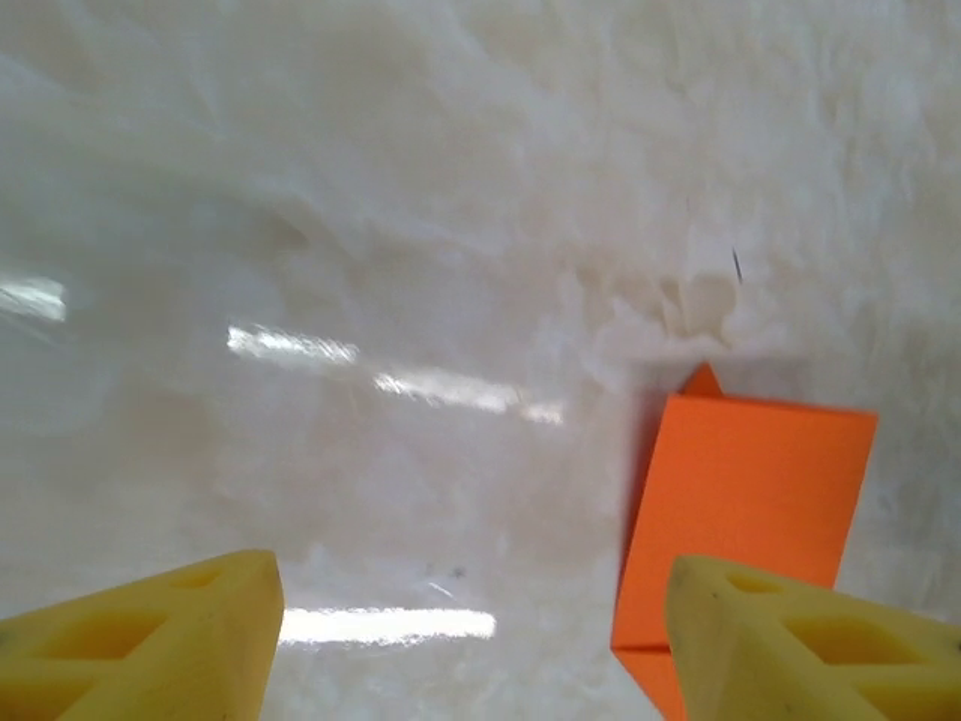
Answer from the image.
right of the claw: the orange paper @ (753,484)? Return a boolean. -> True
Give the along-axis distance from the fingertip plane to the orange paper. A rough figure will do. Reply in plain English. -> In the pointing direction, the distance still to close between the jaws and the orange paper is 101 millimeters.
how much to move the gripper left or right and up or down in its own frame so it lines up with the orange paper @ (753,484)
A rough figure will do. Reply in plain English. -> The sideways and vertical offset from the gripper's axis to the orange paper @ (753,484) is 99 millimeters to the right and 58 millimeters down.
